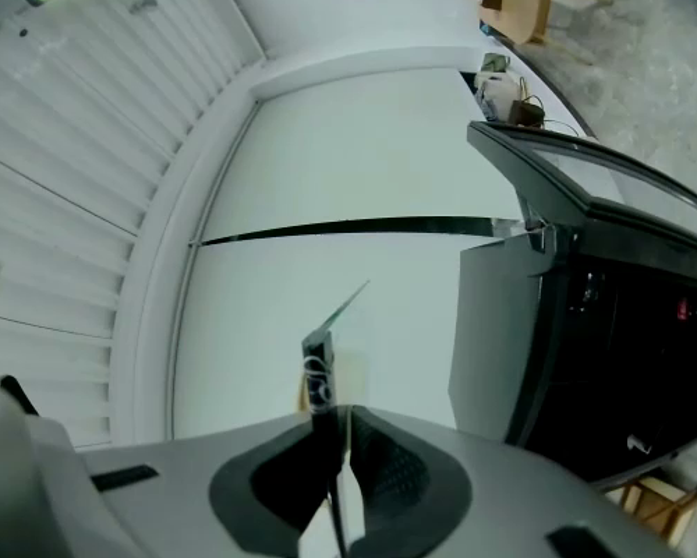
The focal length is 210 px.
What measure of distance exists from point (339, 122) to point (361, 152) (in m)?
0.456

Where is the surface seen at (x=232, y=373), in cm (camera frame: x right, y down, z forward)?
(-63.0, 49.4, 97.2)

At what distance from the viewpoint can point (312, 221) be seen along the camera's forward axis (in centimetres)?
112.2

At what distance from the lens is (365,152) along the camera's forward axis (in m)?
1.209

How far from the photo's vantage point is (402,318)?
86.4cm

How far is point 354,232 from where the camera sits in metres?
1.060

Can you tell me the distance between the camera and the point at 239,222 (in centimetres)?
129.8

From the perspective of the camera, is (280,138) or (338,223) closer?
(338,223)

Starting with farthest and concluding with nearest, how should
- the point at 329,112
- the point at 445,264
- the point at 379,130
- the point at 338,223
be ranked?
the point at 329,112 > the point at 379,130 > the point at 338,223 > the point at 445,264

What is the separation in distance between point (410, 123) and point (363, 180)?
23.14 inches

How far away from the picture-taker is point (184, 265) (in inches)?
50.82

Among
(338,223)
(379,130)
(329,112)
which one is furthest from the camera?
(329,112)

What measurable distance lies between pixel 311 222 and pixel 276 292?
41.5 cm

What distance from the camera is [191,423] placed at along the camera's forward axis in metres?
0.934

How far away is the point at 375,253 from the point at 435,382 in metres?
0.629

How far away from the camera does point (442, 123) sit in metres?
1.163

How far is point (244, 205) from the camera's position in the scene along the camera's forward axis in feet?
4.391

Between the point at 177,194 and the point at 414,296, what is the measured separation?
5.863 ft

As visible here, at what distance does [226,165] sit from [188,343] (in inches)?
57.95

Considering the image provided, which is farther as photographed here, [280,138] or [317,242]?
[280,138]

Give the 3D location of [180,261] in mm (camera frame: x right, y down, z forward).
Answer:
(-1184, -153, 1263)

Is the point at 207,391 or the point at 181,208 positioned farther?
the point at 181,208

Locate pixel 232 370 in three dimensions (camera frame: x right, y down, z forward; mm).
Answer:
(-630, 479, 976)
